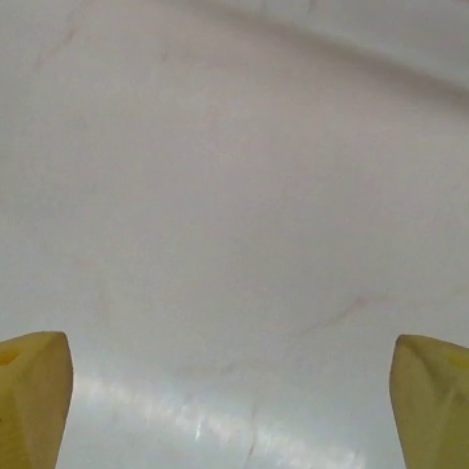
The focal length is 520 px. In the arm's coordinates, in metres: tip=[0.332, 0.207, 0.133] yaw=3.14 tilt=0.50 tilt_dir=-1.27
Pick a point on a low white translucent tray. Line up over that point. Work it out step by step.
Low white translucent tray: pixel (440, 13)
Going straight down, the gripper lands at: (278, 260)
Error right in the image ≈ 0.051 m
Error up in the image ≈ 0.082 m
Image right, in the arm's axes = (cos(yaw), sin(yaw)) = (cos(3.14), sin(3.14)) = (-1.000, 0.002)
Image up, in the arm's axes = (-sin(yaw), cos(yaw)) = (-0.002, -1.000)
Move = error right × image right + error up × image up = 0.051 × (-1.000, 0.002) + 0.082 × (-0.002, -1.000) = (-0.051, -0.082) m
Target = tip + move = (0.332, 0.207) + (-0.051, -0.082) = (0.281, 0.125) m
Length of the move = √((-0.051)² + (-0.082)²) = 0.097 m
Lined up before moving (within 0.02 m)? 0.097 ≥ 0.02, so no
